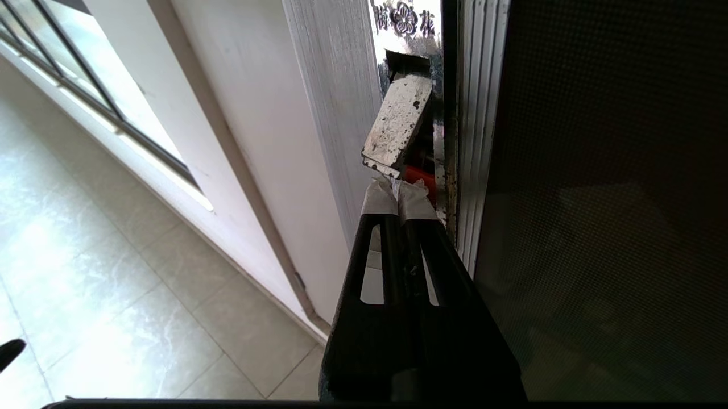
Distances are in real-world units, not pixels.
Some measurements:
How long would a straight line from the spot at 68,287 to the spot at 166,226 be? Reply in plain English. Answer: I get 2.0 feet.
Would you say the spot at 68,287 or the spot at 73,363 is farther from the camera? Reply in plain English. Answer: That would be the spot at 68,287.
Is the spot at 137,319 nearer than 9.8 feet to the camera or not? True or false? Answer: true
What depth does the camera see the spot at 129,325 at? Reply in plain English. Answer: 5.8 feet or so.
